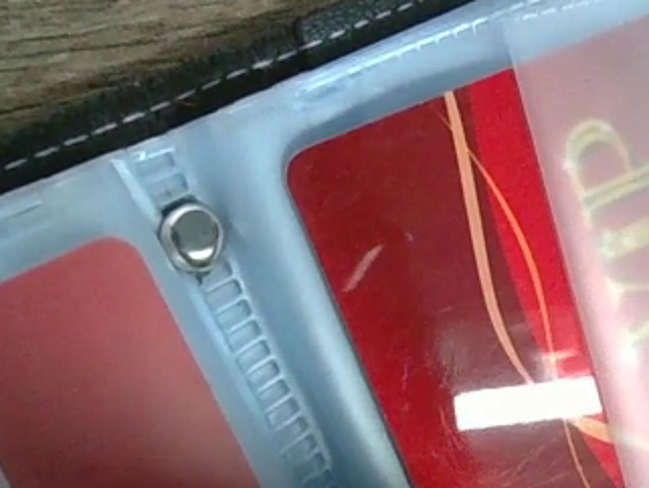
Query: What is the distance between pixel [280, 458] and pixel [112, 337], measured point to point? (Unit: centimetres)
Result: 2.3 centimetres
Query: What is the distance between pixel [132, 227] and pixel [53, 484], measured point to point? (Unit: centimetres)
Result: 2.4 centimetres
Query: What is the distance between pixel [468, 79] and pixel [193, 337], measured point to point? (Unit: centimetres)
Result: 3.8 centimetres
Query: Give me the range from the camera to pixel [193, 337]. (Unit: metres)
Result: 0.078 metres
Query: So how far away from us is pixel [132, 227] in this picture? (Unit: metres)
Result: 0.077 metres
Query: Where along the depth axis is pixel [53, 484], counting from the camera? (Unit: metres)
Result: 0.069 metres
